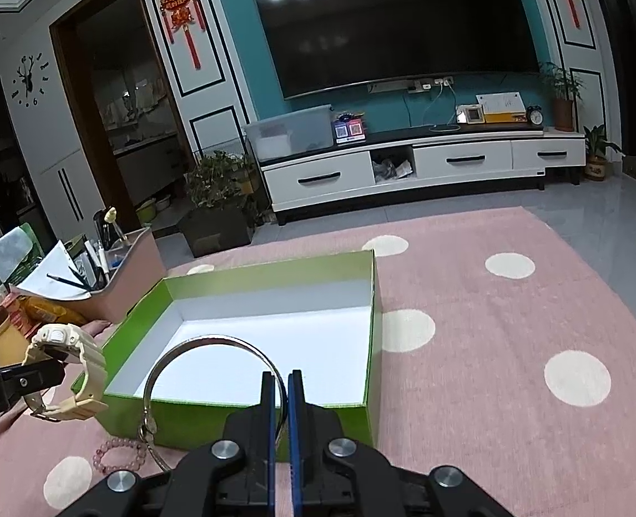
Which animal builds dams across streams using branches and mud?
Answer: The beaver
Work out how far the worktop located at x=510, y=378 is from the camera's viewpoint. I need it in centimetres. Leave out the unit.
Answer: 25.3
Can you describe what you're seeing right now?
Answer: I see an open green box with a white inside on a pink polka-dot cloth, with my gripper holding a metal ring in front of it, another gripper holding a pale watch at the left, and a TV above a white cabinet in the background.
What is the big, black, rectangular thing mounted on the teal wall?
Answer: A television
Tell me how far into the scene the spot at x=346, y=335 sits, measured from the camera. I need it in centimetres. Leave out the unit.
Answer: 35.7
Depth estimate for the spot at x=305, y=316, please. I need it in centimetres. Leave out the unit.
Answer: 40.3
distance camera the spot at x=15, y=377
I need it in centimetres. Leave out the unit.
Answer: 13.1
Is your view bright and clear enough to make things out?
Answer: Yes, the room is evenly lit and most things are reasonably clear.
